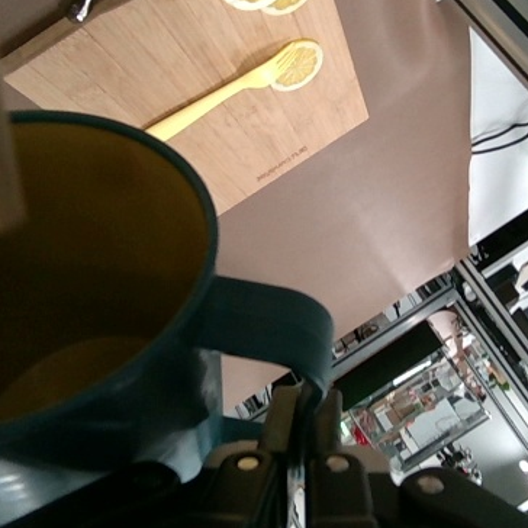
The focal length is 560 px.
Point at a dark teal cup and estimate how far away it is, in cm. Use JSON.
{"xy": [48, 353], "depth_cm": 17.8}
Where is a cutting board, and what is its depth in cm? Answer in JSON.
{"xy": [160, 41], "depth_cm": 41.9}
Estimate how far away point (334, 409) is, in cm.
14.8
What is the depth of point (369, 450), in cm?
13.0
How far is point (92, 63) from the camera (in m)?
0.402
